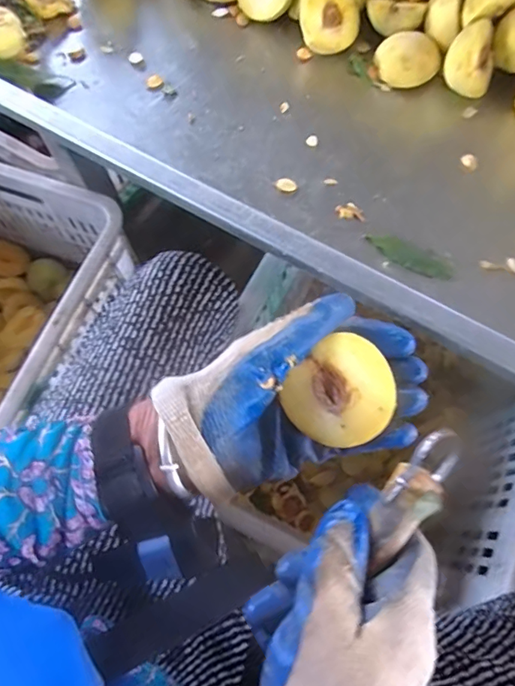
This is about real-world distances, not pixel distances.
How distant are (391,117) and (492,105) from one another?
10.8 centimetres

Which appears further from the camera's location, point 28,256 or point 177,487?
point 28,256

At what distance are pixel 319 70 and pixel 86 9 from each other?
0.925 ft

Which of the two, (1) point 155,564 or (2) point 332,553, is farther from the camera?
(1) point 155,564

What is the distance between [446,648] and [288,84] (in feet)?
1.706

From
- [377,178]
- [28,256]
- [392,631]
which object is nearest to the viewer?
[392,631]

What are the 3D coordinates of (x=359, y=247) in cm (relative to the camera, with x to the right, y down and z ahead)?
(8.9, -8.3, 40.9)

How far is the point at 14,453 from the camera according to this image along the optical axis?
26.8cm

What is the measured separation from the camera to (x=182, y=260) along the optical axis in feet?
1.405

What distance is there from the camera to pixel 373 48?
49.9 cm

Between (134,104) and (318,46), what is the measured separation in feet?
0.654

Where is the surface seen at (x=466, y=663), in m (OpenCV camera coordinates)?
(0.143, 0.219, 0.330)

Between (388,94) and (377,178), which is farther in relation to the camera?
(388,94)

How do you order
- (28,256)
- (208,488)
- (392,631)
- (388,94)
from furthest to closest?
(28,256)
(388,94)
(208,488)
(392,631)

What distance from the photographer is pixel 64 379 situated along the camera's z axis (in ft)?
1.339

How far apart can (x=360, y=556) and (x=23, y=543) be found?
7.07 inches

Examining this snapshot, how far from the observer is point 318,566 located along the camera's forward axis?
22.4 cm

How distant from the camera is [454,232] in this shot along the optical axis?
0.415m

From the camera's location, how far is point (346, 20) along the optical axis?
0.486 metres

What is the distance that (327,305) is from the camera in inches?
10.61

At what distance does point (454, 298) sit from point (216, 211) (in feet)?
0.671

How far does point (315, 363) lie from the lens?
0.272 metres

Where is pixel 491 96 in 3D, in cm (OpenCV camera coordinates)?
(24.5, -25.8, 48.3)
